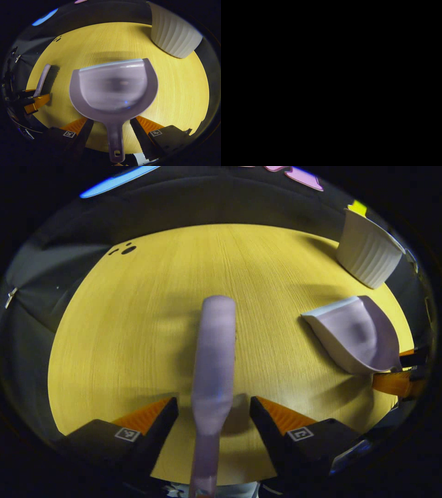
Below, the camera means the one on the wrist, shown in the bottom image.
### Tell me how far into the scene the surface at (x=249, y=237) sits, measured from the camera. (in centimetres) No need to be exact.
33 cm.

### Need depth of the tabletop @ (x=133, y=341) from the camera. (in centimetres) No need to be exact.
20 cm.

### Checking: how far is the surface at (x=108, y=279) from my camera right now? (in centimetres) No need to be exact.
28 cm.

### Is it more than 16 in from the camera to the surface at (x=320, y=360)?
No.

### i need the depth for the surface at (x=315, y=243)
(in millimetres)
349 mm.

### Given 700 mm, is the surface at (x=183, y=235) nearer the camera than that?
Yes.

